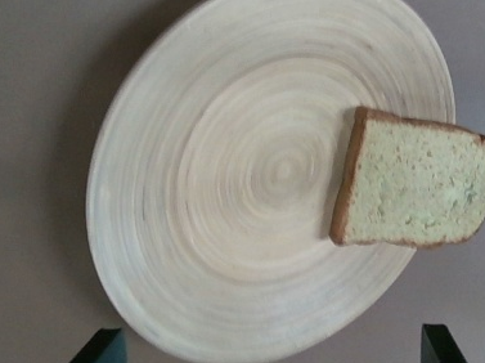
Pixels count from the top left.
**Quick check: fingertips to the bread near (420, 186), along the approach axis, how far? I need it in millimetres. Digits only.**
256

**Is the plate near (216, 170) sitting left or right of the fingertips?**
left

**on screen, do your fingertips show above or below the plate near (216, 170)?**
below

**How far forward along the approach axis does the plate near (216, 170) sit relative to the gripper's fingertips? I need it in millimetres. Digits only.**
190

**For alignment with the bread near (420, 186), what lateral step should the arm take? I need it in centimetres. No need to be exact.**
10 right

